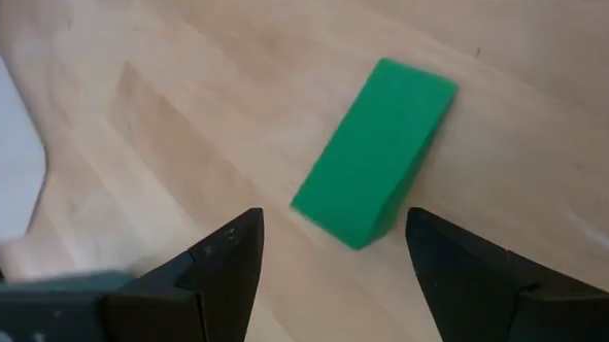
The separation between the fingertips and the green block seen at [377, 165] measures 2.4 cm.
